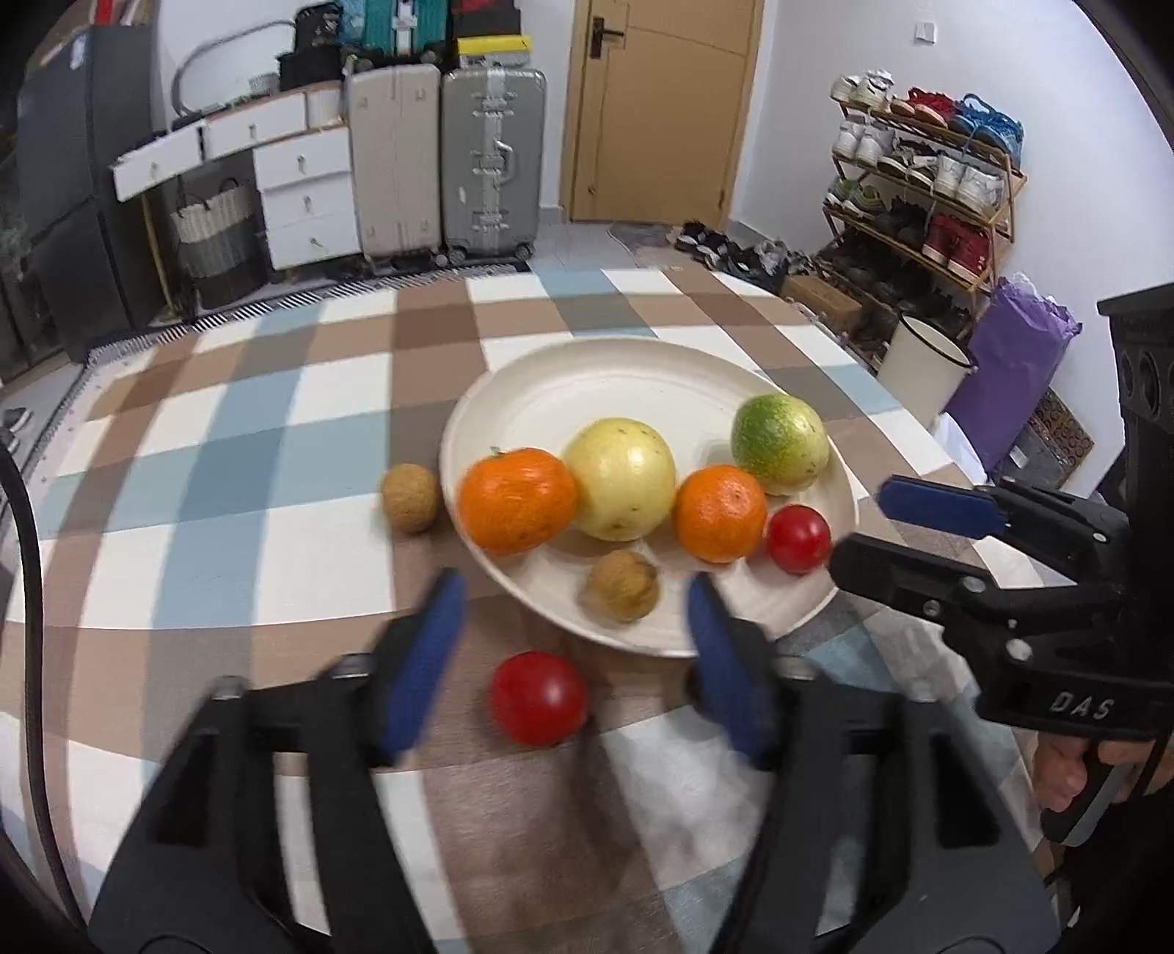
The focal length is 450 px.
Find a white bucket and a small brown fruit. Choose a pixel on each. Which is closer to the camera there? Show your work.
White bucket: at (920, 362), depth ≈ 87.6 cm
Small brown fruit: at (622, 585), depth ≈ 15.8 cm
Compare the depths: 15.8 < 87.6
Closer to the camera: small brown fruit
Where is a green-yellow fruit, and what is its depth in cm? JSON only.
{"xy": [779, 442], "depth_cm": 19.4}
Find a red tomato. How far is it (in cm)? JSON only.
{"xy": [799, 537], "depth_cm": 16.9}
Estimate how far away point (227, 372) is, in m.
0.266
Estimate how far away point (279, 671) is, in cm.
13.6
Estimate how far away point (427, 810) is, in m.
0.110
